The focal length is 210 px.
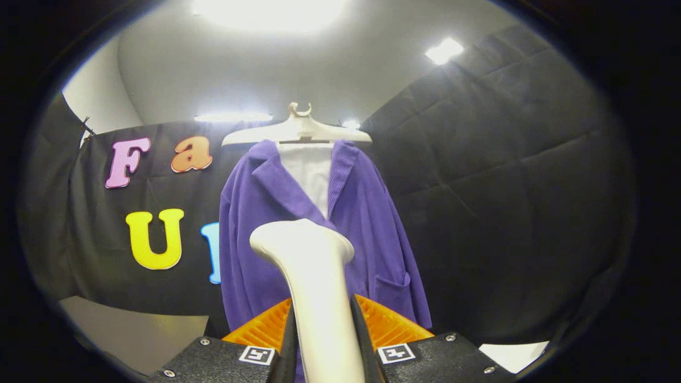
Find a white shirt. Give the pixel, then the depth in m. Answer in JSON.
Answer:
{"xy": [313, 176], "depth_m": 0.431}

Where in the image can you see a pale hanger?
(297, 129)

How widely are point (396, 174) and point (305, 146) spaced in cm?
67.5

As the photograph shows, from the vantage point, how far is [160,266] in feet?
1.869

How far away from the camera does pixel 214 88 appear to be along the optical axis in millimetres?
1928

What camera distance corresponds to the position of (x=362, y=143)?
56.6cm

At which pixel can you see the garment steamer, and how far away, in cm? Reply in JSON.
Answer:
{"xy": [319, 301], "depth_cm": 10.6}

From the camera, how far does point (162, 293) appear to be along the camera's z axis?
0.507m

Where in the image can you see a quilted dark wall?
(513,182)

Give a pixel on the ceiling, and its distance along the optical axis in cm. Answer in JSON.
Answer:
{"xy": [231, 69], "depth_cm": 172.8}

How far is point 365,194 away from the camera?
1.432 feet

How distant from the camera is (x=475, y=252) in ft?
2.003

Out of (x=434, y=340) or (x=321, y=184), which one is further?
(x=321, y=184)

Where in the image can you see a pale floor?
(131,333)

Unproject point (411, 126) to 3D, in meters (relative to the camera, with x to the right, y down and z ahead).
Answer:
(0.352, -0.369, 0.928)

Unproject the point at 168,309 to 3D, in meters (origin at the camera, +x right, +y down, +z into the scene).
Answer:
(-0.717, 0.551, 0.478)

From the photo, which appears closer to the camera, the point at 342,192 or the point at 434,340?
the point at 434,340

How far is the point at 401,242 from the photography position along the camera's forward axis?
428 millimetres

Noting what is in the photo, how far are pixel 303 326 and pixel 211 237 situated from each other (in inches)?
34.07

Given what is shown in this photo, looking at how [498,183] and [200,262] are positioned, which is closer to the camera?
[498,183]

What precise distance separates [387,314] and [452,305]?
83.3 centimetres

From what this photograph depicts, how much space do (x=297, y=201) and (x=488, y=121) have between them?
728 millimetres

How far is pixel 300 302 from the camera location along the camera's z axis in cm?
10.7
